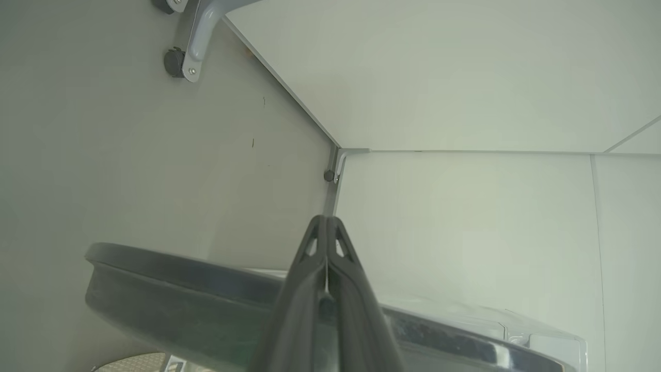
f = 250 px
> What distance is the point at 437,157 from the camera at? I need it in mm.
It's about 1067 mm away.
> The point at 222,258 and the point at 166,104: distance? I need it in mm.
I'd say 387 mm.
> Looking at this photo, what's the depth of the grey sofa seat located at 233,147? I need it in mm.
This image doesn't seem to have a grey sofa seat in it.
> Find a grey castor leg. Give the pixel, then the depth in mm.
178,59, 511 mm
